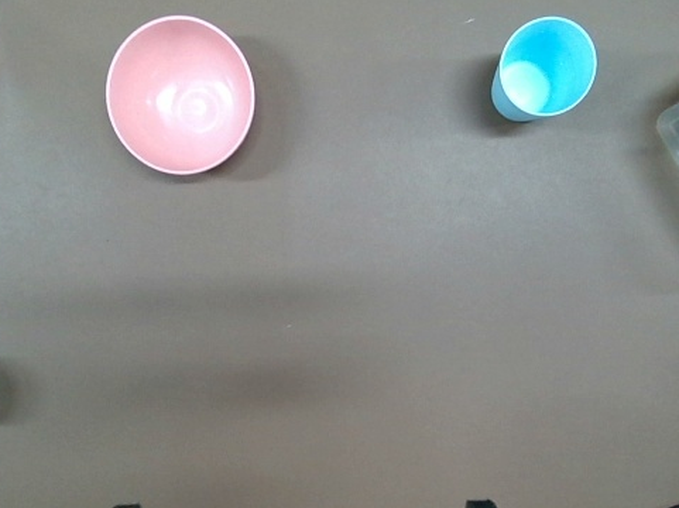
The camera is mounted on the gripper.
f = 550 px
1. Do you know how wide the pink bowl at (178, 92) is? Roughly is fine. Tell me briefly.
Side to side, the width of the pink bowl at (178, 92) is about 13 cm.
2. Along the viewing direction, how far away is the pink bowl at (178, 92)? Roughly is fine. Tell me briefly.
The z-distance from the camera to the pink bowl at (178, 92) is 52 cm.
3. What's the range from the camera to the blue cup at (545, 74)? Roughly is fine. Tell me briefly.
Relative to the camera, the blue cup at (545, 74) sits at a depth of 50 cm.
